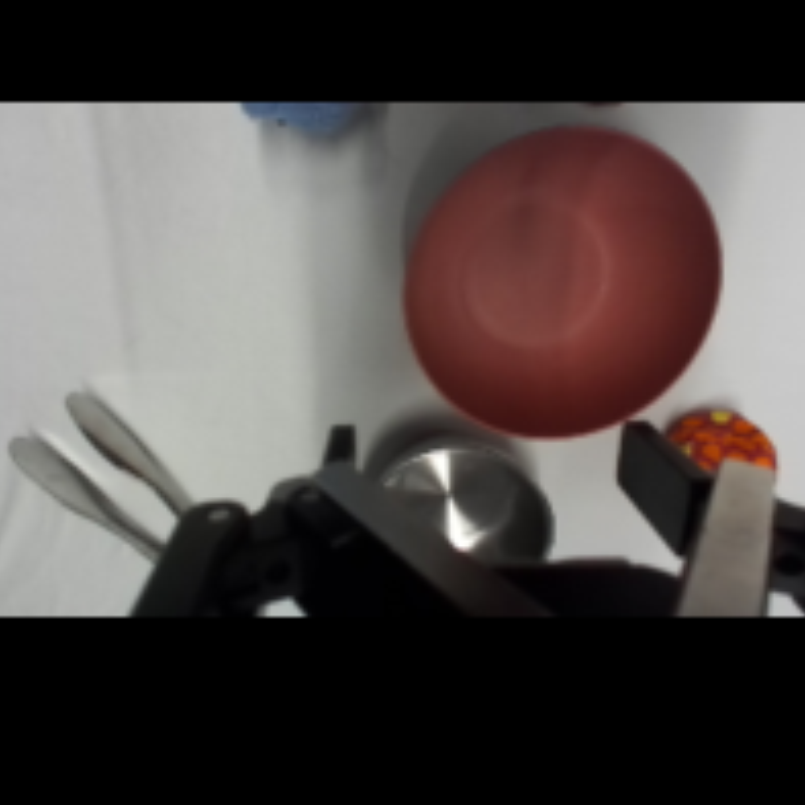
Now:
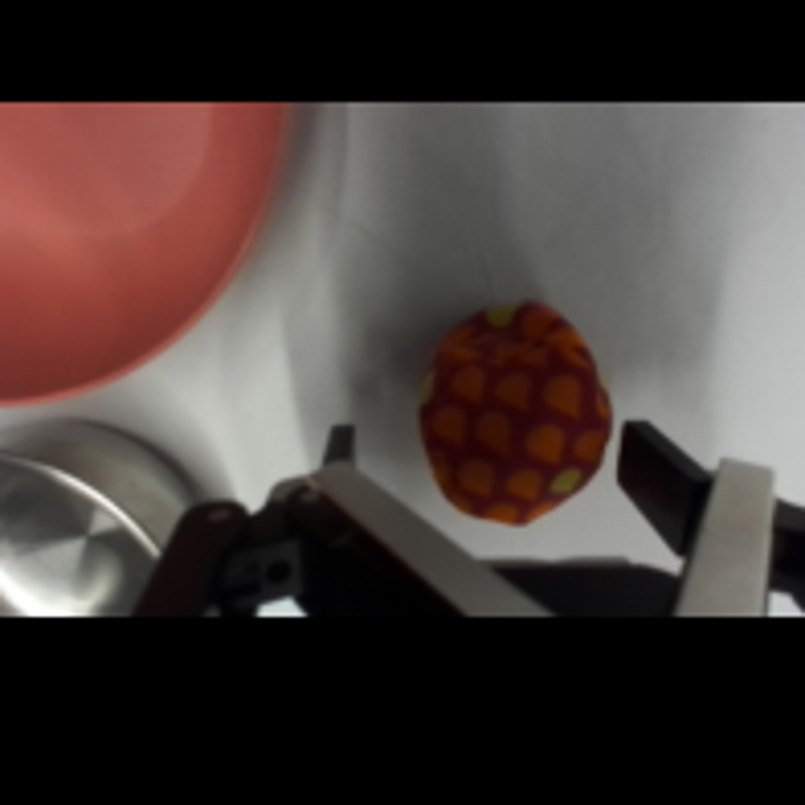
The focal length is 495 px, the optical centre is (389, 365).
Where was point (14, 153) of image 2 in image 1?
[491, 302]
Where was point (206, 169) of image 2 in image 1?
[582, 324]
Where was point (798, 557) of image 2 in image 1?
on the gripper
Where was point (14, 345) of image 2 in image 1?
[506, 404]
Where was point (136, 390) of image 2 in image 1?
hidden
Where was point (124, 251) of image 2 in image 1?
[530, 355]
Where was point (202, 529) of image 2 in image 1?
on the gripper
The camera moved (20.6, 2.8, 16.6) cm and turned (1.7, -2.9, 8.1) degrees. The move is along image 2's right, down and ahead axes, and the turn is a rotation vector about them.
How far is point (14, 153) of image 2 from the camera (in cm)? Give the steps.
In image 1: (491, 302)
Lens distortion: small
With the camera's turn undone = (491, 302) rotated by (-1.7, 2.9, -8.1) degrees = (508, 301)
Shift in x = 508 − 14 = 494 px
Pixels from centre = 508 − 389 = 119 px
Depth = (focal length × move right − pixels from centre × move ahead) ÷ shift = (495 × 20.6 − 119 × 16.6) ÷ 494 = (10197 − 1975.4) ÷ 494 = 8221.6 ÷ 494 = 16.6 cm
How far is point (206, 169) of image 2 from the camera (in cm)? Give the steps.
In image 1: (582, 324)
Lens distortion: small
With the camera's turn undone = (582, 324) rotated by (-1.7, 2.9, -8.1) degrees = (604, 309)
Shift in x = 604 − 206 = 398 px
Pixels from centre = 604 − 389 = 215 px
Depth = (focal length × move right − pixels from centre × move ahead) ÷ shift = (495 × 20.6 − 215 × 16.6) ÷ 398 = (10197 − 3569) ÷ 398 = 6628 ÷ 398 = 16.7 cm
